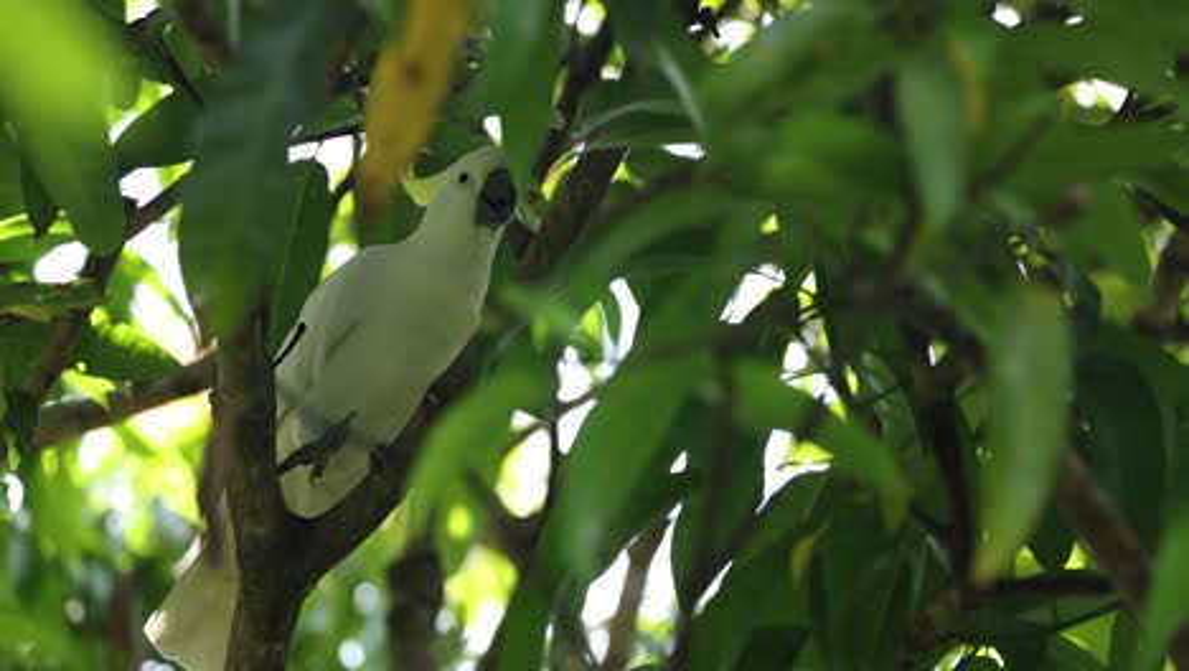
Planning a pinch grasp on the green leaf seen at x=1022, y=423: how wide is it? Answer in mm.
Best guess: 46 mm.
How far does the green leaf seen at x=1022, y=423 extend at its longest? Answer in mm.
I'd put the green leaf seen at x=1022, y=423 at 180 mm.
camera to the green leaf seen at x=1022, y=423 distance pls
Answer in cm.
203.3 cm.
